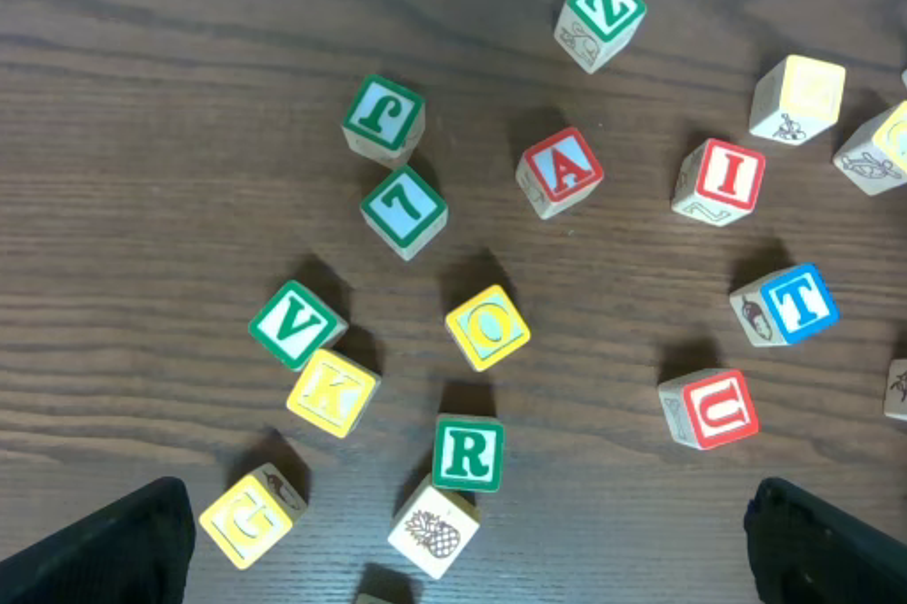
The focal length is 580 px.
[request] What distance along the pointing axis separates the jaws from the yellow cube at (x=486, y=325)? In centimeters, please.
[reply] Something like 15.9cm.
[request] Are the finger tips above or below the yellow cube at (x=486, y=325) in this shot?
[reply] The finger tips appear below the yellow cube at (x=486, y=325) in the shot.
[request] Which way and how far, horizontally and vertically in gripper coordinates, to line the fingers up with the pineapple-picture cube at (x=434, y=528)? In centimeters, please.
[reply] Shift 1.2cm to the left and 12.3cm down.
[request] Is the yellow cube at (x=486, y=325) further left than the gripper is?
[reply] No
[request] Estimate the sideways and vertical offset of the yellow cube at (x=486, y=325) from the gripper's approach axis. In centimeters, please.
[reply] Shift 1.0cm to the right and 4.8cm down.
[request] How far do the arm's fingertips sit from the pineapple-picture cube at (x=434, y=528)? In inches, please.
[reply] I estimate 6.5in.
